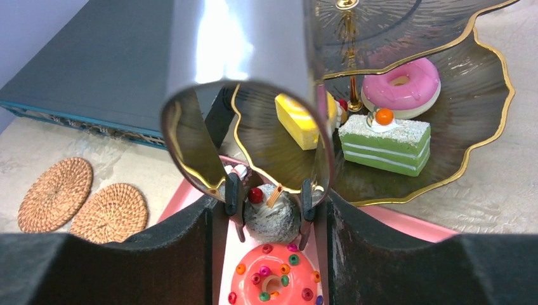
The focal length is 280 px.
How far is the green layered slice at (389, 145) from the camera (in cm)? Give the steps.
True span ≈ 6.8 cm
Edges: (340, 140), (429, 150)
Apparent span = √((429 - 340)² + (150 - 140)²) = 90 px
Distance from the camera = focal length × true span / apparent span = 280 × 6.8 / 90 = 21.2 cm
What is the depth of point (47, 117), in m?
0.429
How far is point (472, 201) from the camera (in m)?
0.216
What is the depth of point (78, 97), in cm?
38.0
